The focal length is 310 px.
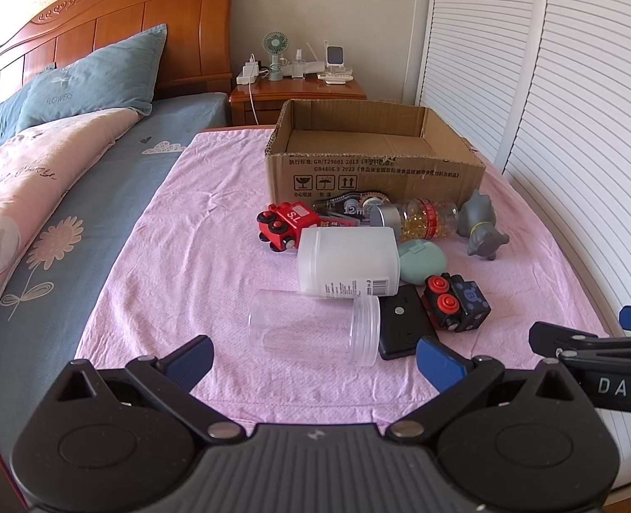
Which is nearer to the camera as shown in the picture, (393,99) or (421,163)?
(421,163)

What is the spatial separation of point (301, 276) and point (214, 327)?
0.087 meters

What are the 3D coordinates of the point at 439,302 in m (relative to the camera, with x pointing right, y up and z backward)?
(0.101, -0.037, -0.239)

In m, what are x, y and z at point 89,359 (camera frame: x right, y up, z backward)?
(-0.201, -0.090, -0.212)

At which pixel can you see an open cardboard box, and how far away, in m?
(374, 172), 0.321 m

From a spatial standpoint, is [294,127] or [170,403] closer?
[170,403]

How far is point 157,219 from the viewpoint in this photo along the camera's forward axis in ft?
1.171

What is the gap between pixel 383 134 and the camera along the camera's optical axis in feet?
1.711

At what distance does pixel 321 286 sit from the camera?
9.82 inches

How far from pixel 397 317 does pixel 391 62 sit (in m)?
1.378

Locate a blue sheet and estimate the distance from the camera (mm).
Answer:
(69,218), 487 mm

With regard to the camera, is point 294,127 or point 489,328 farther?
point 294,127

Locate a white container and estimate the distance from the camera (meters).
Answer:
(349, 266), 0.243 meters

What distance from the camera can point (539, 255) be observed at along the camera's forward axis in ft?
1.051

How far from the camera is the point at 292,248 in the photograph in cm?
31.8

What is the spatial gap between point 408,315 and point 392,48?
1.376 meters

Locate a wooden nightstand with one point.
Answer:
(296, 95)

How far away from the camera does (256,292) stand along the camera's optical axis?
27.8cm

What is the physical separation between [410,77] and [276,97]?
716mm

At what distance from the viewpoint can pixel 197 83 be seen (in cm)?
102.3

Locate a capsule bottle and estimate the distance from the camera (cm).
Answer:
[420,222], 30.4 cm

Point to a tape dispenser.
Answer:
(353, 201)

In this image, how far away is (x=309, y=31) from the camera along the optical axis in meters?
1.089
